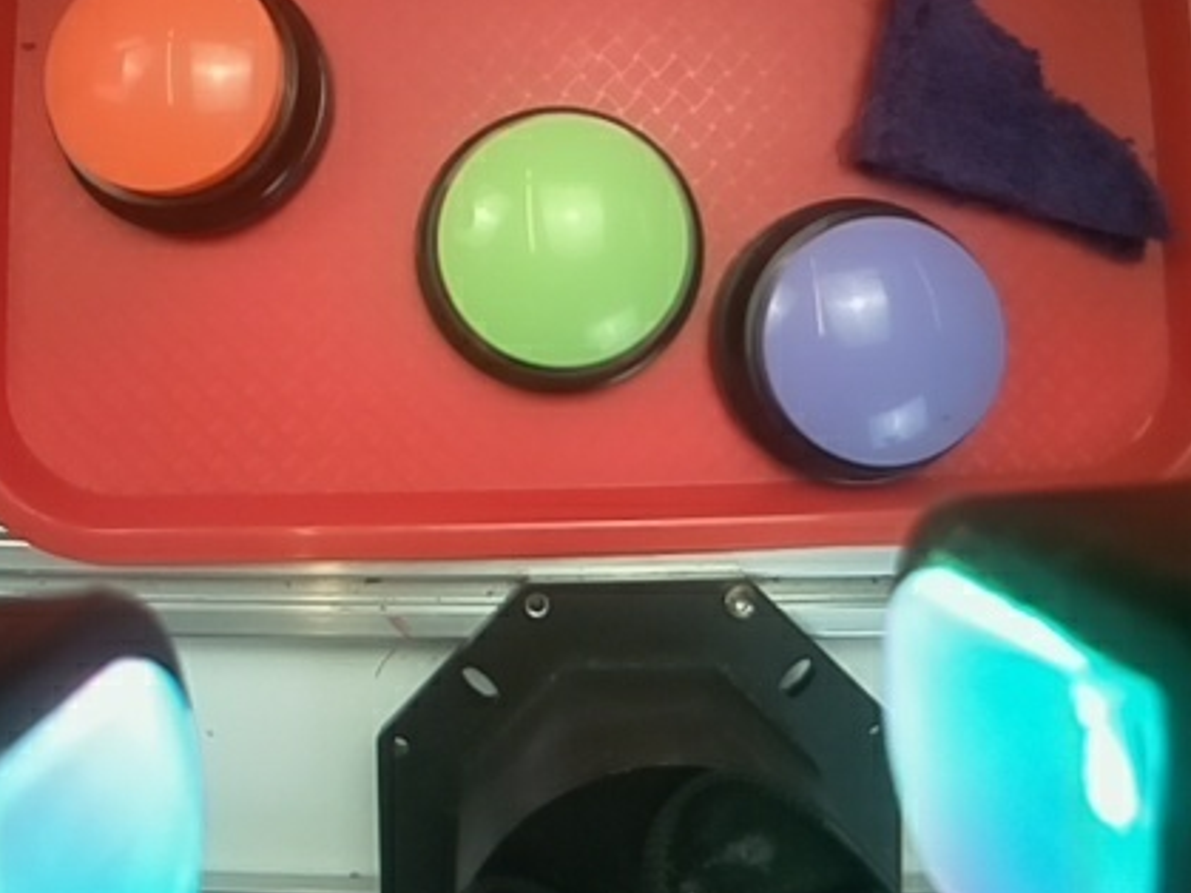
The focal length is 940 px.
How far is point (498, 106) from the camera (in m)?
0.30
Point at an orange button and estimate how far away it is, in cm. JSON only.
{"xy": [174, 78], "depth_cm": 26.0}
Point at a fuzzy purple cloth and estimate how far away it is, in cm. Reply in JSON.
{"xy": [984, 100], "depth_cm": 28.4}
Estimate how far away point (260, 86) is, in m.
0.26
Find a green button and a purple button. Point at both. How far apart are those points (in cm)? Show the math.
Green button: pixel (561, 243), depth ≈ 26.2 cm
Purple button: pixel (879, 339), depth ≈ 26.3 cm
Difference across the image ≈ 9.3 cm
Depth difference = 26.3 − 26.2 = 0.1 cm
Distance = √(difference across the image² + depth difference²) = √(9.3² + 0.1²) = 9.3 cm
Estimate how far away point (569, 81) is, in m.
0.30
